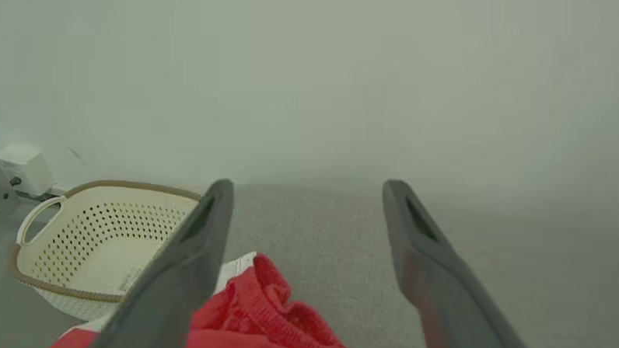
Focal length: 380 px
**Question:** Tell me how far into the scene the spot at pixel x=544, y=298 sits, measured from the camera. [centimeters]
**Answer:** 29cm

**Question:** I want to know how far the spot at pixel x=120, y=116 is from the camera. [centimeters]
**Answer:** 57cm

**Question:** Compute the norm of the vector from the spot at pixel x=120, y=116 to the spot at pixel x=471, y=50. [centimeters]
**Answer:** 49cm

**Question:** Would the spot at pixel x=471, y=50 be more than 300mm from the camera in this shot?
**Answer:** Yep

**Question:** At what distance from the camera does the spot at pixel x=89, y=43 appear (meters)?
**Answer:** 0.51m

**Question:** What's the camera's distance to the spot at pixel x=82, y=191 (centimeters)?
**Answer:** 64cm

